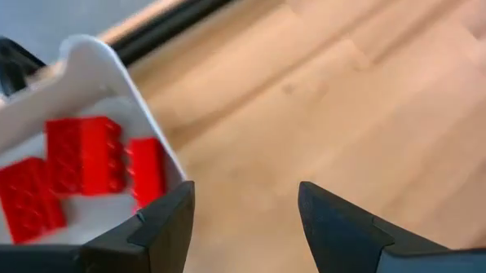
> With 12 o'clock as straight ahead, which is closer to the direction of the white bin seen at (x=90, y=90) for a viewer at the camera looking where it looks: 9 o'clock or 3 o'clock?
9 o'clock
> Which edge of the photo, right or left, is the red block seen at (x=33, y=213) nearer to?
left
